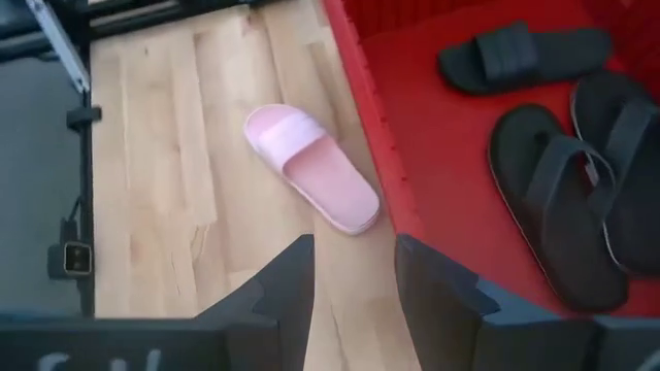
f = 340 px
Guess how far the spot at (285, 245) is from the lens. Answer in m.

Its depth is about 0.488 metres.

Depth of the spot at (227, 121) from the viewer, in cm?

It's 56.1 centimetres away.

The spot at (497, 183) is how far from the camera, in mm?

Depth: 473 millimetres.

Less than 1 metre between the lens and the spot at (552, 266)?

yes

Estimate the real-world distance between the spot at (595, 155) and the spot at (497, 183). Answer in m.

Looks like 0.116 metres.

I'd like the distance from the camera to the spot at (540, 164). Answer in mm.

Approximately 437 millimetres.

